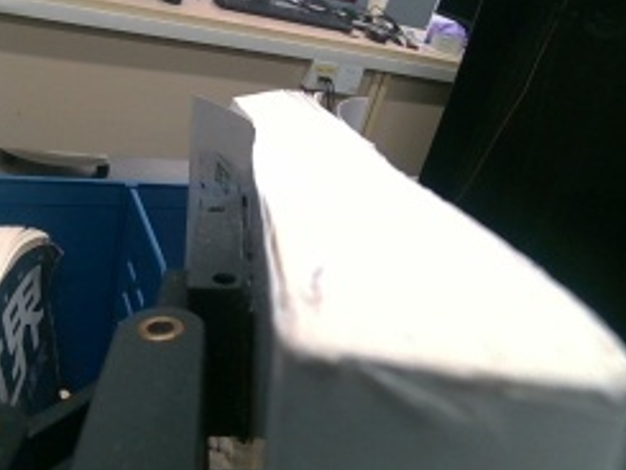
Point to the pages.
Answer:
(410, 325)

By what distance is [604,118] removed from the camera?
1532mm

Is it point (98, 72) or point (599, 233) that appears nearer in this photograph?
point (98, 72)

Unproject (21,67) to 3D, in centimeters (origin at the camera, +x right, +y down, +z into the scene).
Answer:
(-70.7, -40.7, 124.8)

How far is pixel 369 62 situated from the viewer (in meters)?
1.646

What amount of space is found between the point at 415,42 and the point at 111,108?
103.7 cm

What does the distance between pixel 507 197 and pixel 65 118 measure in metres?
1.266

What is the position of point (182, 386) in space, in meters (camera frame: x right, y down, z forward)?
(-0.016, 0.018, 0.066)

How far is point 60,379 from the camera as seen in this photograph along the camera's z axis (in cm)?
29.1

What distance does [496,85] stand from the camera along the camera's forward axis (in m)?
1.555

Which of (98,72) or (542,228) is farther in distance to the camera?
(542,228)

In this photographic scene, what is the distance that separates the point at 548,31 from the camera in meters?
1.441

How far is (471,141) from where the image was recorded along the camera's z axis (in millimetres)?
1615

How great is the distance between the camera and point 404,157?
1.939m

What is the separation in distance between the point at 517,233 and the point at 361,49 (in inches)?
29.01

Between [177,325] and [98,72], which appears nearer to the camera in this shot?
[177,325]

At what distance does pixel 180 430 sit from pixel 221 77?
151.6cm

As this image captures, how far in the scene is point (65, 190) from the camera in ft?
0.794
